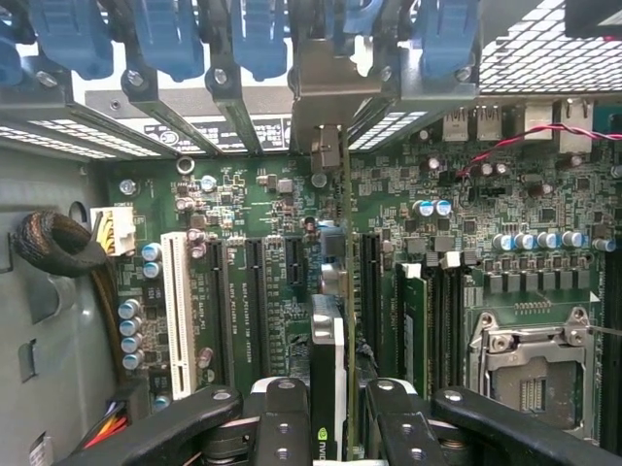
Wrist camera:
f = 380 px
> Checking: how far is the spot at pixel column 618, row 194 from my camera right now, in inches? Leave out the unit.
8.5
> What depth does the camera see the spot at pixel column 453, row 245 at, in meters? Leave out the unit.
0.211
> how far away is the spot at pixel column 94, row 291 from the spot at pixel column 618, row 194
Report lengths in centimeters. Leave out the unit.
29.2
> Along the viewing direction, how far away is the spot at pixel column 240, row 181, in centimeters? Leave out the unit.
20.2
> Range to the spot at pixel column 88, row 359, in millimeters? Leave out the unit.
185
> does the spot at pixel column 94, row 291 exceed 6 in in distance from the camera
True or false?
True
